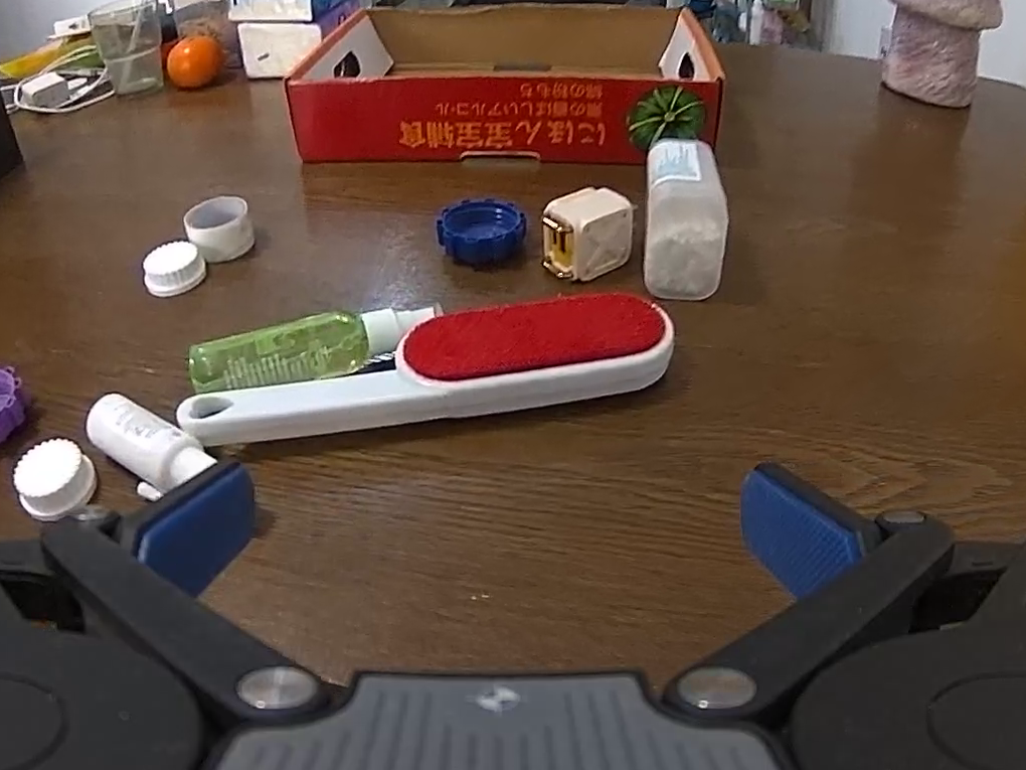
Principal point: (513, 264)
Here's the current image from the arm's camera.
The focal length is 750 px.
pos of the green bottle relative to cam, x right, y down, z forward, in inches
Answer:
(-3.2, 1.0, 14.0)
